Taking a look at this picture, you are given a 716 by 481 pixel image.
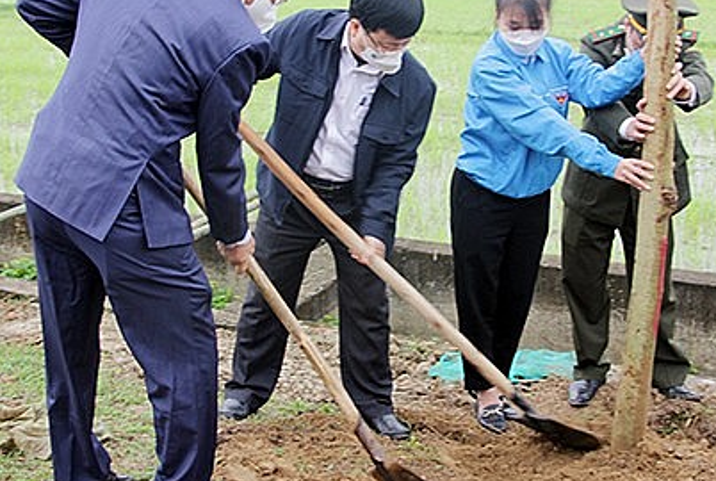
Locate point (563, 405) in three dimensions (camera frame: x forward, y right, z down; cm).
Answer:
(429, 88, 71)

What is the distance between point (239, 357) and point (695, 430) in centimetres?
185

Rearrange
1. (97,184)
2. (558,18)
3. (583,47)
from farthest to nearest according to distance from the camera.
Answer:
(558,18)
(583,47)
(97,184)

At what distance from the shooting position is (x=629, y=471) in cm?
345

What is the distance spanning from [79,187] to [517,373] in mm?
2899

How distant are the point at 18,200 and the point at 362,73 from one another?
4.15 m

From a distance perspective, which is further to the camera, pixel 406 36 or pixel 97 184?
pixel 406 36

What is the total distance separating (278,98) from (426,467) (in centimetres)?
147

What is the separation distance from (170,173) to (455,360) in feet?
8.46

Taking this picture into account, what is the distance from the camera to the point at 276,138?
3.72 meters

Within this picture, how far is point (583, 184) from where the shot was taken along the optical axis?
4.02 metres

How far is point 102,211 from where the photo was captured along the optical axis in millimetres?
2647

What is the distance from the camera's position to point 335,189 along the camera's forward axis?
12.3ft

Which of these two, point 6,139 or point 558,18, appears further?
point 558,18

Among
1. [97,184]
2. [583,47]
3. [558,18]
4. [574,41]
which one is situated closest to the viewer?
[97,184]

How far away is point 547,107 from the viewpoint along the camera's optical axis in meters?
3.54

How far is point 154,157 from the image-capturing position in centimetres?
271

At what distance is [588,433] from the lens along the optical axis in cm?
360

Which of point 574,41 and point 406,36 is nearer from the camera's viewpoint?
point 406,36

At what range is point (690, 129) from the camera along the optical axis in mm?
8202

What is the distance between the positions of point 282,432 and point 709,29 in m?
10.4

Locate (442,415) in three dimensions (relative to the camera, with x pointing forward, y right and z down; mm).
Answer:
(4238, 358, 740)

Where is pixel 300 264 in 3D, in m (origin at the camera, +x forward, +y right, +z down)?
(3.95, -0.23, 0.09)
